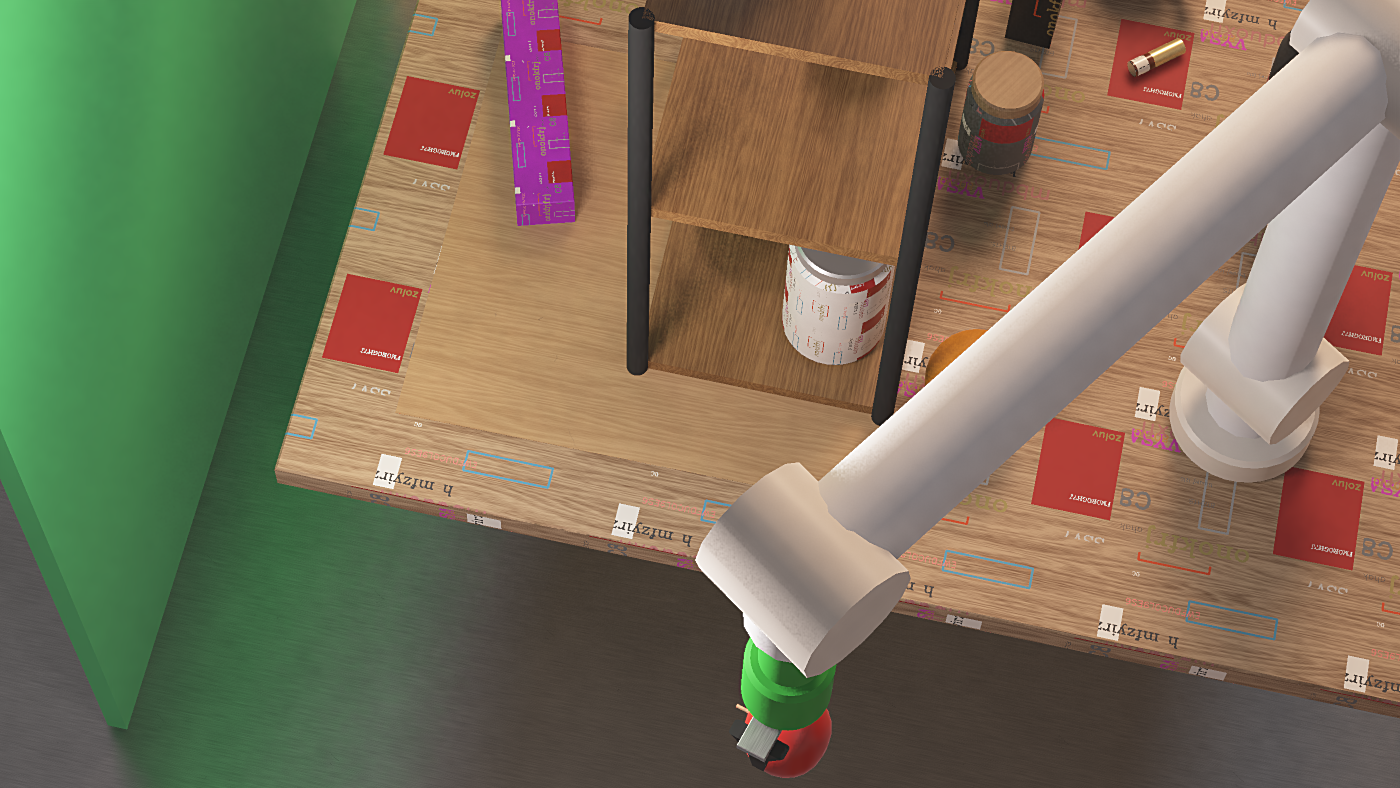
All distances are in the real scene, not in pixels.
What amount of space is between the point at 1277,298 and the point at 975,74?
1.241 feet

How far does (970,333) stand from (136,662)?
1.06 metres

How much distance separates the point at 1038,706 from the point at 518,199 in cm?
92.8

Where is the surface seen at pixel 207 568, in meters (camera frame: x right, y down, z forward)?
(-0.507, 0.180, 3.201)

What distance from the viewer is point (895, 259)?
2.26 metres

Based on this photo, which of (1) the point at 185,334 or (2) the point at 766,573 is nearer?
(2) the point at 766,573

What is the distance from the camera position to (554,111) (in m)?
2.57

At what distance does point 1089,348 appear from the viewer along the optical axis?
1.88 meters

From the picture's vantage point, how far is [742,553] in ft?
6.02

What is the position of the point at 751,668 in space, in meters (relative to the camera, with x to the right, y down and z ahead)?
(0.033, 0.176, 1.995)

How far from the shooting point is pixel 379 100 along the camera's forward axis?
3449mm

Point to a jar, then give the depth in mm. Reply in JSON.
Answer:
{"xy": [834, 304], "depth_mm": 2396}

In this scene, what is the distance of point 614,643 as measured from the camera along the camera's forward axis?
317.6cm

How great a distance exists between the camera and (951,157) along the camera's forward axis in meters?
2.60

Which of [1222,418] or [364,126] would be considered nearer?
[1222,418]

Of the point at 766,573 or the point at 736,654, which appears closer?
the point at 766,573

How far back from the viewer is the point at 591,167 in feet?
8.48

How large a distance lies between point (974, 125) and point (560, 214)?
0.35m
